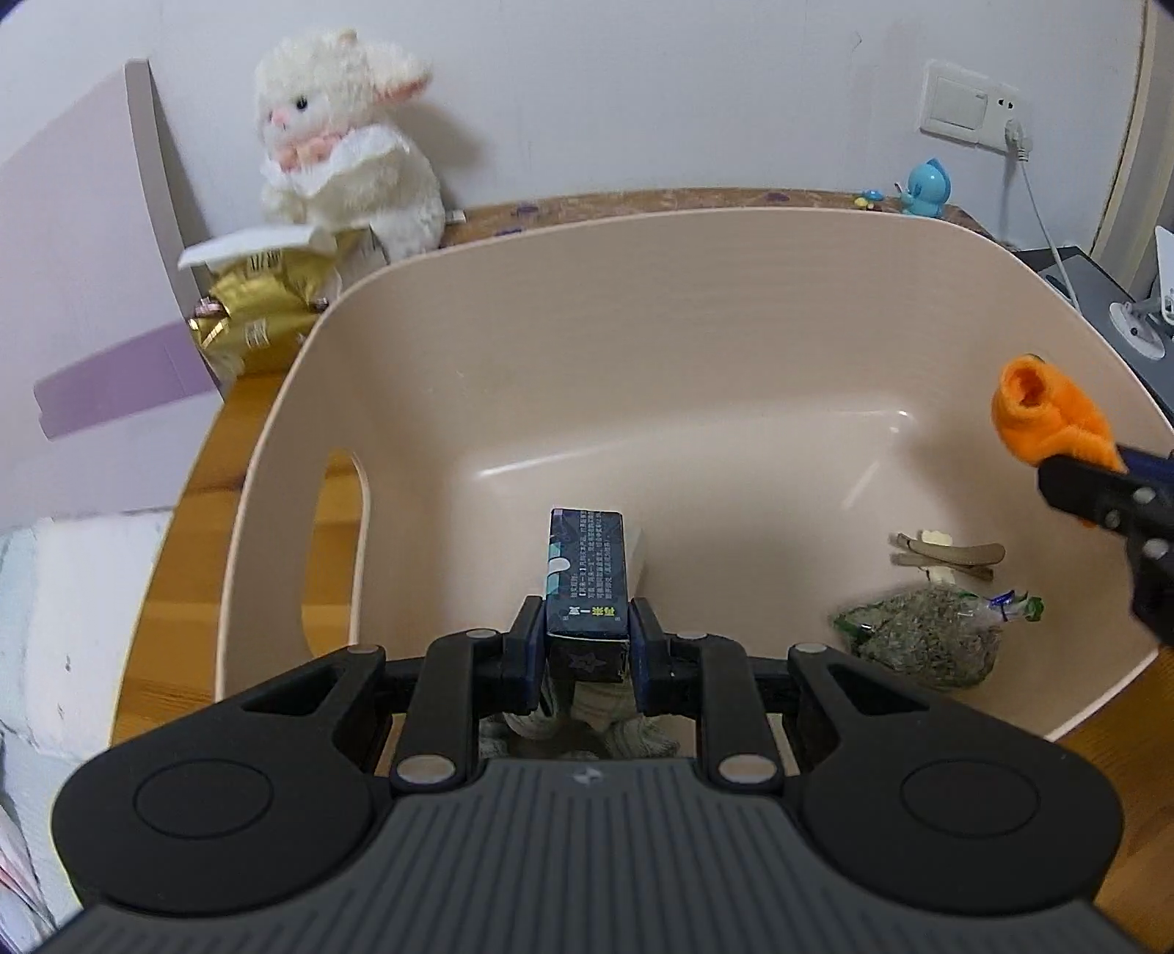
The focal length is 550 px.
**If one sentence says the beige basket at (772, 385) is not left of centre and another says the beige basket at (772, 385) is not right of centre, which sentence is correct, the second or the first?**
The first.

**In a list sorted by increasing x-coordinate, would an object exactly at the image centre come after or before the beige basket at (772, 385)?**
Before.

